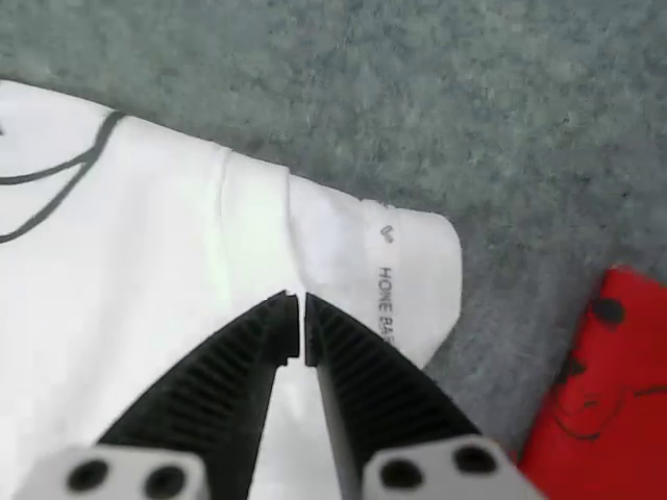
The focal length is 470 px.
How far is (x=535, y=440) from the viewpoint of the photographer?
0.180 metres

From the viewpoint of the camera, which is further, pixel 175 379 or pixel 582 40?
pixel 582 40

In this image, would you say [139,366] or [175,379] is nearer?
[175,379]

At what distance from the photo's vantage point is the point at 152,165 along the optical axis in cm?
15.2

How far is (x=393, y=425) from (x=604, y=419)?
12.8cm

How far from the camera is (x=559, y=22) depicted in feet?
0.549

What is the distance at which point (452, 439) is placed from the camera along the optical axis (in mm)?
82

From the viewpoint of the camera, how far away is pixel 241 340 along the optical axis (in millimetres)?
111

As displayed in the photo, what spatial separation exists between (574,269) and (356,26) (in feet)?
0.393

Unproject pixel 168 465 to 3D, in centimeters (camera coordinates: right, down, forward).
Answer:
(-2.4, 3.4, 7.2)

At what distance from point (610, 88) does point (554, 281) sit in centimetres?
7.3

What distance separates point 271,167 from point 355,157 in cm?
3.2

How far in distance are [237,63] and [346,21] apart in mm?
40

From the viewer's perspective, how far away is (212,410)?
0.292 ft

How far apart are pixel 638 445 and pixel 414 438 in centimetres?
14.2

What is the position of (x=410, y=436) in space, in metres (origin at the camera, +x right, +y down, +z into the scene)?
(0.014, 0.034, 0.084)

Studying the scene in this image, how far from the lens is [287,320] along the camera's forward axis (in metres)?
0.123

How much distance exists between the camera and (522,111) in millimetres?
171

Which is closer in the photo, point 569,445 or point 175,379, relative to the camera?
point 175,379

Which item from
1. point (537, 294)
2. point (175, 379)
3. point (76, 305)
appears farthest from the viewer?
point (537, 294)

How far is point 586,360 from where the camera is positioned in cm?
17.2

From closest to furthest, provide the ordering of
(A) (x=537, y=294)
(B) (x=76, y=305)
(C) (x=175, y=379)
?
(C) (x=175, y=379) → (B) (x=76, y=305) → (A) (x=537, y=294)

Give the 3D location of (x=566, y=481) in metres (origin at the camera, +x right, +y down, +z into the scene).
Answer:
(0.088, 0.087, 0.174)
